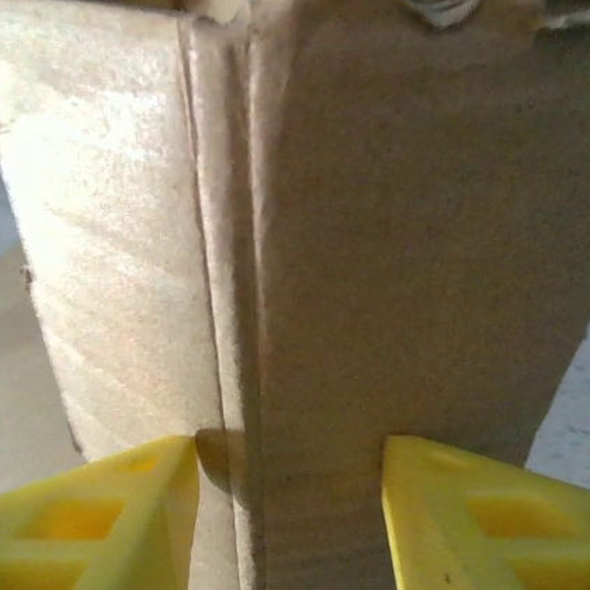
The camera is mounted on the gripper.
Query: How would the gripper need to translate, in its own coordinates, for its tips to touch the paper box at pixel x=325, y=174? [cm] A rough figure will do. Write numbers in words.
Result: zero centimetres right, then five centimetres up, then one centimetre back
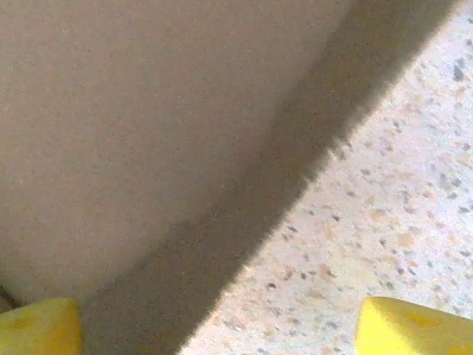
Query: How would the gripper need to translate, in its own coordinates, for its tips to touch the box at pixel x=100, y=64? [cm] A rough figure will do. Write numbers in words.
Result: four centimetres left, then three centimetres up, then seven centimetres forward
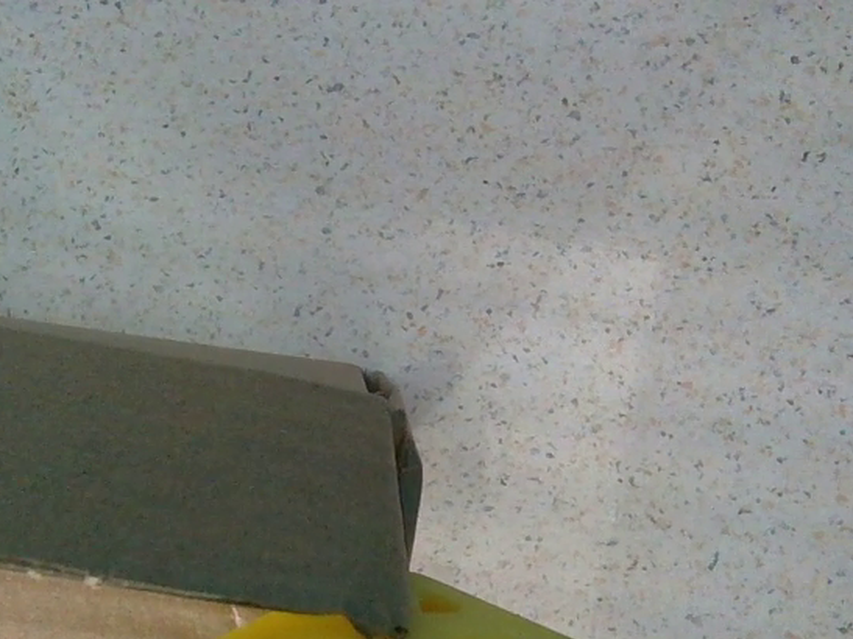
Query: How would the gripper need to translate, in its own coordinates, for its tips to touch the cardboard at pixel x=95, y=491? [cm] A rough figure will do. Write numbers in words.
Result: four centimetres left, then two centimetres up, then zero centimetres forward
